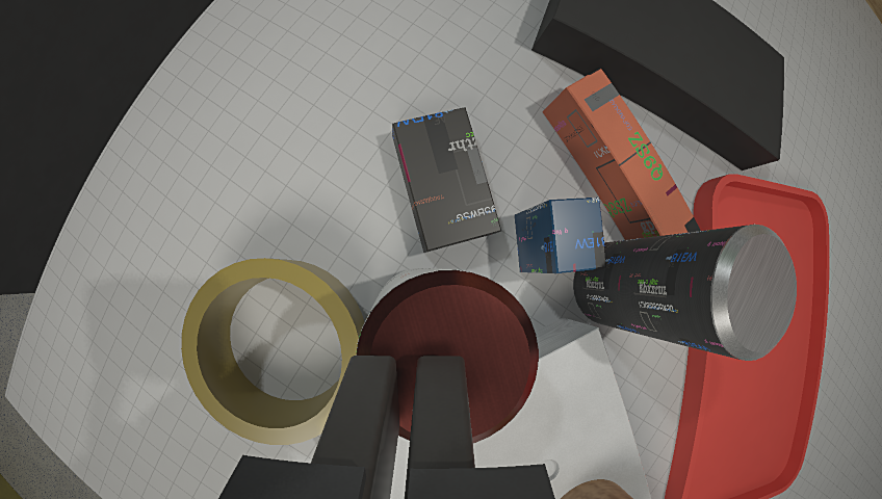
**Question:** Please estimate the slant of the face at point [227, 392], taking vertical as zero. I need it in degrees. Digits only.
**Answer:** 0

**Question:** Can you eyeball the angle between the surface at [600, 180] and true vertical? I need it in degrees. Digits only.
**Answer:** 0

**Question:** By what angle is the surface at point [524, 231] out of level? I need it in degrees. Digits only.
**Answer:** 90

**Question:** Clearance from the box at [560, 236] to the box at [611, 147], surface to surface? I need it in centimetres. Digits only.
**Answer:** 3.2

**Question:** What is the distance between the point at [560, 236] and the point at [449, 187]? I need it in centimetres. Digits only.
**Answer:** 6.6

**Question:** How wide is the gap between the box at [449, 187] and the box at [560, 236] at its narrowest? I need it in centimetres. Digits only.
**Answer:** 1.5

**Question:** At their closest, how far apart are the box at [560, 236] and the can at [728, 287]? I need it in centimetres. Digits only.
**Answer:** 0.8

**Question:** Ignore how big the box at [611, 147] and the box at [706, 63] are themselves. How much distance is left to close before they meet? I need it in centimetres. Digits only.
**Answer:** 1.7

